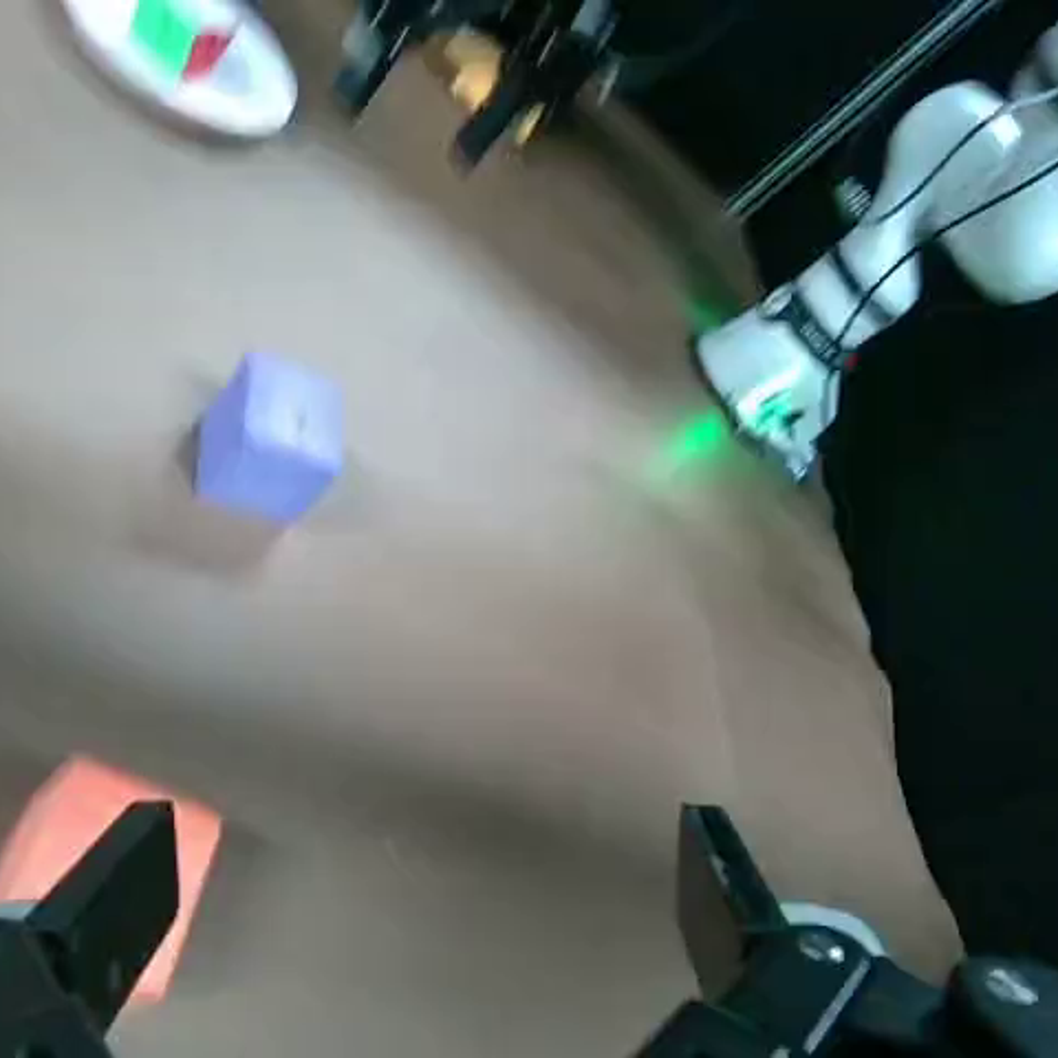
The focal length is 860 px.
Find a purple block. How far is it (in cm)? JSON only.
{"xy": [272, 437], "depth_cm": 44.8}
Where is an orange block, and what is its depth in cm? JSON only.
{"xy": [73, 812], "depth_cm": 29.9}
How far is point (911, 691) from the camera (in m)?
0.92
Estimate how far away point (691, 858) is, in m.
0.13
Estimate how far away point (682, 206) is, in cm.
139.2
